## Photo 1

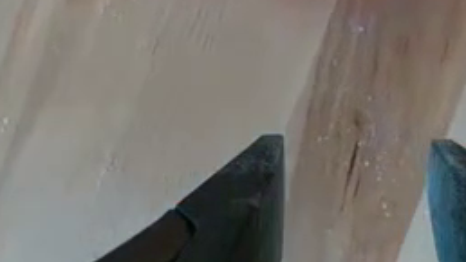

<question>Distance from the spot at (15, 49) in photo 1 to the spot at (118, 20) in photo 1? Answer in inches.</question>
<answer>1.1 inches.</answer>
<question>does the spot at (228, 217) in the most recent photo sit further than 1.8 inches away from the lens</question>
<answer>Yep.</answer>
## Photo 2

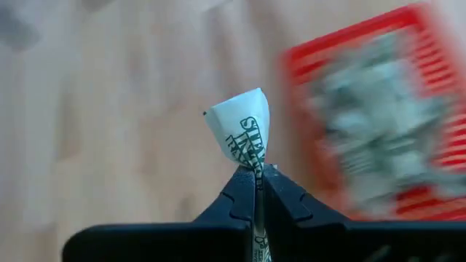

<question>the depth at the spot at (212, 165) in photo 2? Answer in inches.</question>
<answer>9.2 inches.</answer>
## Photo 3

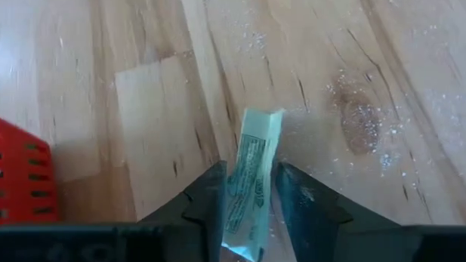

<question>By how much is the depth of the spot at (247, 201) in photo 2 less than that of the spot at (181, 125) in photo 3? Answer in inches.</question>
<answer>1.3 inches.</answer>
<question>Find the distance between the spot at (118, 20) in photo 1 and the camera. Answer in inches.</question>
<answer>6.5 inches.</answer>
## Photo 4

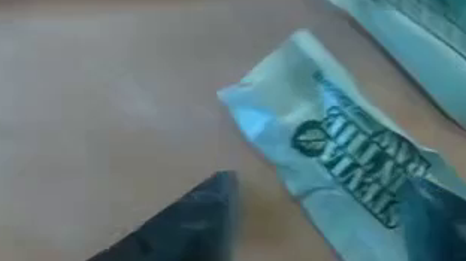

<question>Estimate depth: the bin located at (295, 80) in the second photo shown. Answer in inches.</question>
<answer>8.1 inches.</answer>
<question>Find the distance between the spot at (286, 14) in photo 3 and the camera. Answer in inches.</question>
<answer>4.3 inches.</answer>
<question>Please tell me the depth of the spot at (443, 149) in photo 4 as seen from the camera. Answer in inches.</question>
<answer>4.2 inches.</answer>
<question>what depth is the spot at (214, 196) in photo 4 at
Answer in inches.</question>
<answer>3.7 inches.</answer>
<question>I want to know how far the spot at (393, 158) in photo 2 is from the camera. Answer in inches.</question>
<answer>6.6 inches.</answer>
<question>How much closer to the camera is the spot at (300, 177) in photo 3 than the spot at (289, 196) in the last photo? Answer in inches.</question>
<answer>0.8 inches.</answer>
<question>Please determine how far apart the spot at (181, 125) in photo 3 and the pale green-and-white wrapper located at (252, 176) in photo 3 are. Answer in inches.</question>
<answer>1.5 inches.</answer>
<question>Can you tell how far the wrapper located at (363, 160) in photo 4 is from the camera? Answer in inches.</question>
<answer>4.1 inches.</answer>
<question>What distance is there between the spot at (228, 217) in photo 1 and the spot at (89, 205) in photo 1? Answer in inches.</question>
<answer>4.0 inches.</answer>
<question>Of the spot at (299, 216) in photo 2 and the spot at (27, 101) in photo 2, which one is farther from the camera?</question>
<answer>The spot at (27, 101) in photo 2.</answer>
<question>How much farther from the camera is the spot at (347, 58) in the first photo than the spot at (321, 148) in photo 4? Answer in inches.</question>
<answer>2.3 inches.</answer>
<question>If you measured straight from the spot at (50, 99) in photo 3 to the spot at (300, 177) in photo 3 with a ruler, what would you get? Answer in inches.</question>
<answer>4.5 inches.</answer>
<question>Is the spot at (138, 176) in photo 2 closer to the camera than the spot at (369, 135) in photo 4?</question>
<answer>Nope.</answer>
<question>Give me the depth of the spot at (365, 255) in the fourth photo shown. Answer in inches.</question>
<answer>4.3 inches.</answer>
